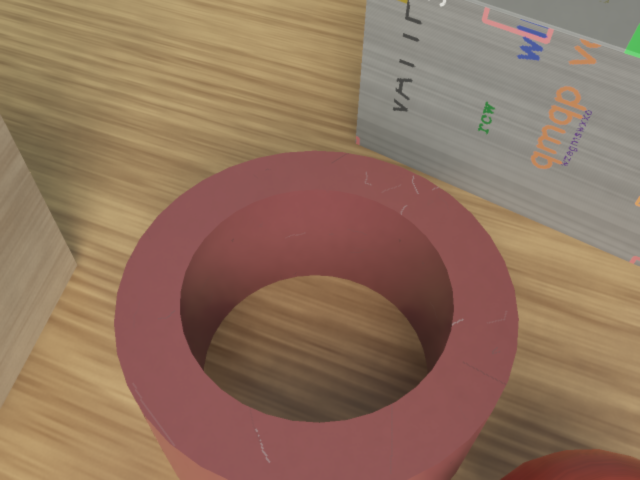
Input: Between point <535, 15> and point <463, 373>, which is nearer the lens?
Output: point <463, 373>
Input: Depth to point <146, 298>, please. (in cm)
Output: 17.2
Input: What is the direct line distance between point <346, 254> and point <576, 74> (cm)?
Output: 9.6
